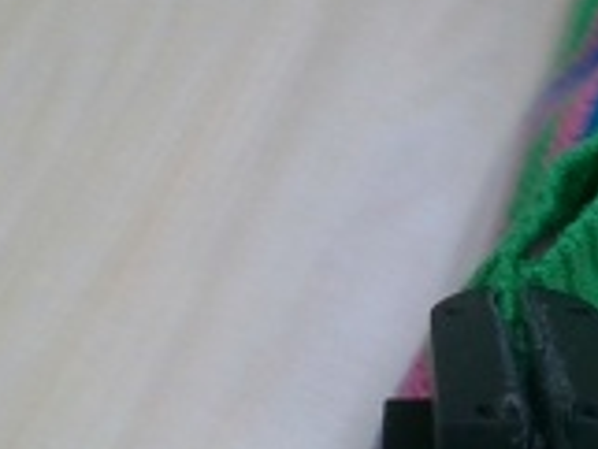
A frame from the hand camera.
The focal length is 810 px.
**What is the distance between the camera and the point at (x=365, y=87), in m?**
0.249 metres

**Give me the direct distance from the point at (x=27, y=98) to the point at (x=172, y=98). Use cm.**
5.1 centimetres

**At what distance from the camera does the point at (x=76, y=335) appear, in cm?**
23.7 centimetres

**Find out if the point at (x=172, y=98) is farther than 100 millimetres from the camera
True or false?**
true

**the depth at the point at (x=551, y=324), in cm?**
9.2 centimetres

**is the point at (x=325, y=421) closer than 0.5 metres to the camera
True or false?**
true

